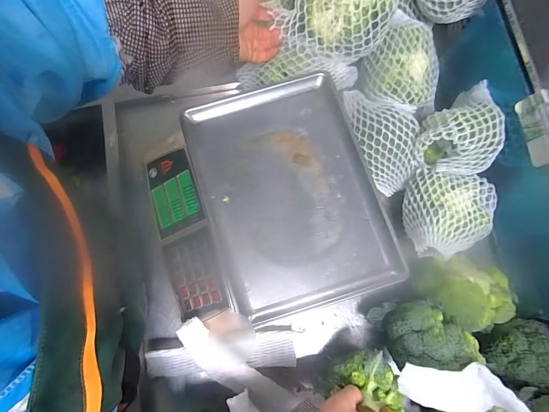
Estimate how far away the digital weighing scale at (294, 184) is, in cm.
47.8
